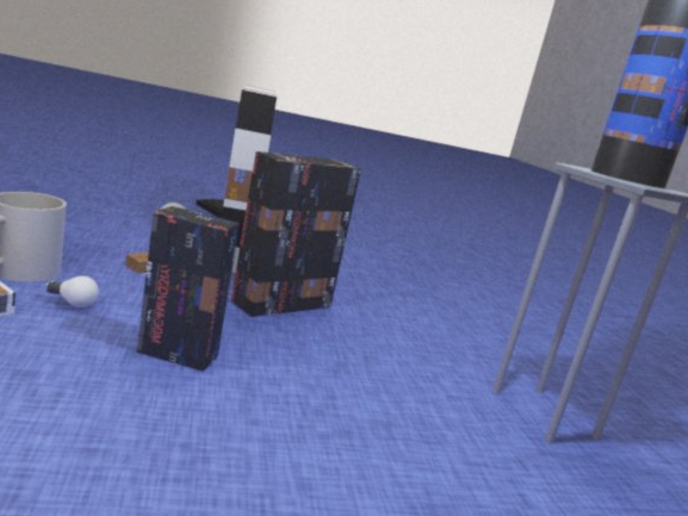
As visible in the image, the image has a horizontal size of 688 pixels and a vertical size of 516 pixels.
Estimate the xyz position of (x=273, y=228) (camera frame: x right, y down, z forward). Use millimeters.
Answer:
(-93, -39, 760)

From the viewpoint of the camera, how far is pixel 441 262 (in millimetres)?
1281

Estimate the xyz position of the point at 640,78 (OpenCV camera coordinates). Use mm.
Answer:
(296, -179, 577)

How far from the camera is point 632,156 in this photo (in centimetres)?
58.7

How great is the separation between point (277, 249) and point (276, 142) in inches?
82.01

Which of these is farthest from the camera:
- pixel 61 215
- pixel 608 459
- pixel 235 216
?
pixel 235 216

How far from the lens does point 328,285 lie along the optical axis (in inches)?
34.02

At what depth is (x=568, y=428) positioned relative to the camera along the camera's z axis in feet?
2.235

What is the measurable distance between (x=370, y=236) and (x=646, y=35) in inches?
33.50

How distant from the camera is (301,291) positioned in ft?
2.730

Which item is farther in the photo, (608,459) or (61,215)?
(61,215)

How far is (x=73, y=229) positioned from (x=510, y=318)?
0.771 meters

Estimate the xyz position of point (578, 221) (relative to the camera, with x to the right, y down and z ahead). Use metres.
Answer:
(0.966, -0.152, 2.380)

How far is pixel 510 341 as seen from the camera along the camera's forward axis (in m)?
0.707

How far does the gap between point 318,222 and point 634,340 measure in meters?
0.418

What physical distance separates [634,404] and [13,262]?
0.840 meters

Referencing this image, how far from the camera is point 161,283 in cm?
60.9

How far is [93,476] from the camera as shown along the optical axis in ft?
1.464

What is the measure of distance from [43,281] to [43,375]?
240mm

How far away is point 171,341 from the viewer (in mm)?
624

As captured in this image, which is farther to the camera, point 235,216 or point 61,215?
point 235,216

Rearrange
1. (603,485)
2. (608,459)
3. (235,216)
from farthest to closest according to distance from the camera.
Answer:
1. (235,216)
2. (608,459)
3. (603,485)
